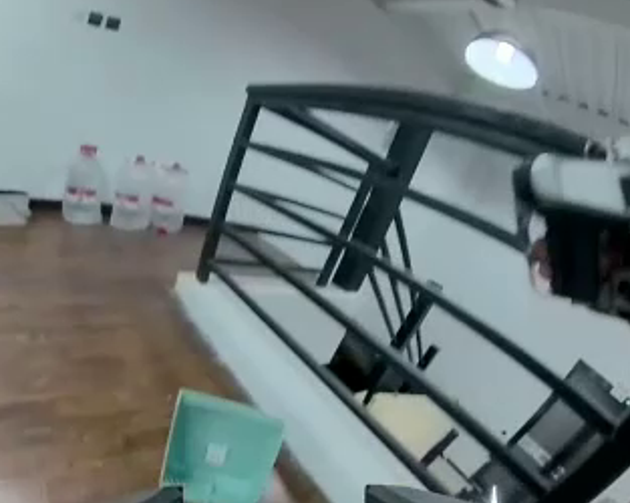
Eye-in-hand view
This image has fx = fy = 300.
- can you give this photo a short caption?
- tilted view of an upper floor beside a railing
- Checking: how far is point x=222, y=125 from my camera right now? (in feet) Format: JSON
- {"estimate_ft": 7.8}
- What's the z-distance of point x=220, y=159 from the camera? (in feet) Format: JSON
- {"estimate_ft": 8.1}
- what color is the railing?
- black
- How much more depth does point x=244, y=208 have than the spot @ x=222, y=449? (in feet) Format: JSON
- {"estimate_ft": 7.9}
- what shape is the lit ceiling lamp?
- it looks round, seen here as a slightly tilted oval.
